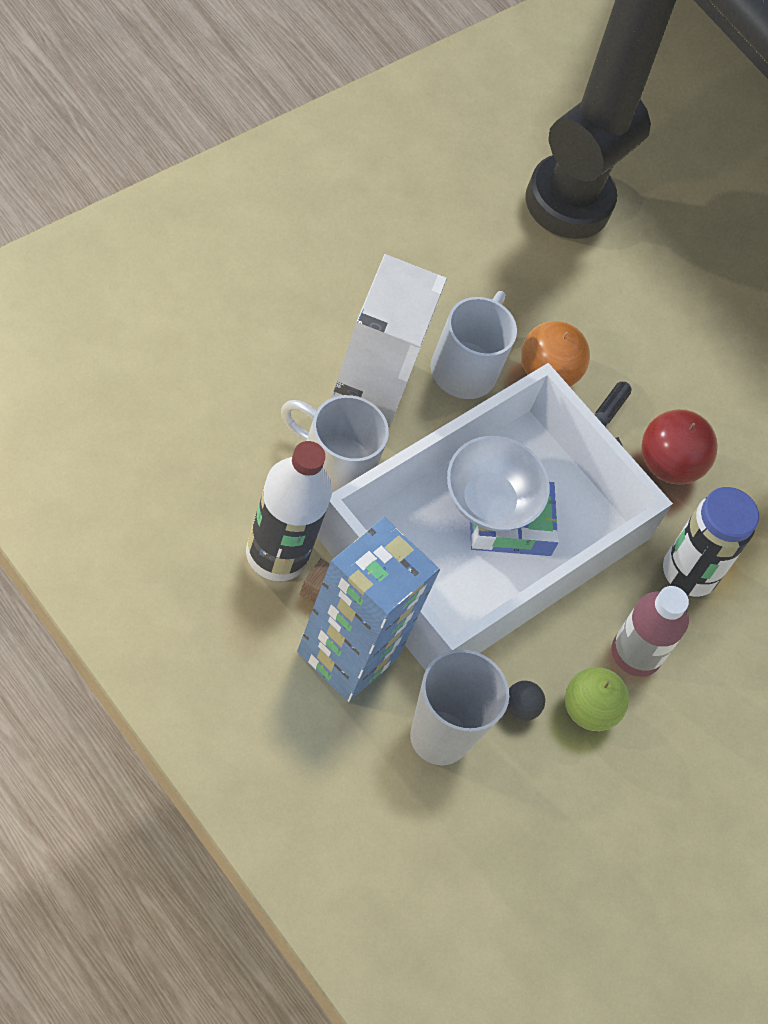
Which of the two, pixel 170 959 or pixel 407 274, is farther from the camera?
pixel 170 959

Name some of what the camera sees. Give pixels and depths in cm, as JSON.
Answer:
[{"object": "ball", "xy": [525, 700], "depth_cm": 208.6}]

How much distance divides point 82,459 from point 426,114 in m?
0.621

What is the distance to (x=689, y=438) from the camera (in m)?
2.233

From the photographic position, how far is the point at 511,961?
199.3cm

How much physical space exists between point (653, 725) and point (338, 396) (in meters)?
0.458

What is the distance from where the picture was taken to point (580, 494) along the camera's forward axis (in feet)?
7.403

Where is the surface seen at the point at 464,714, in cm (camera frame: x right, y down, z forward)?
(7.8, 19.7, 208.6)

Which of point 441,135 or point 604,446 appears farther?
point 441,135

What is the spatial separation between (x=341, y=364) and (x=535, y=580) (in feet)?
1.034

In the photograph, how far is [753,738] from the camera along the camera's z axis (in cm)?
215.9

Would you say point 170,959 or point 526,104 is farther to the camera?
point 170,959

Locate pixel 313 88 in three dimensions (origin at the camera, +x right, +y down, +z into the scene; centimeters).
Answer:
(-11.7, -70.4, 356.0)

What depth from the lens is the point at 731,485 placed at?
7.558 ft

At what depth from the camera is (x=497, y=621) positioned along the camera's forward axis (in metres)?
2.084

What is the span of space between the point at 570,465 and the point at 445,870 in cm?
48.1

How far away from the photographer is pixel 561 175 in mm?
2380

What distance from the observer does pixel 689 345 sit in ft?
7.823
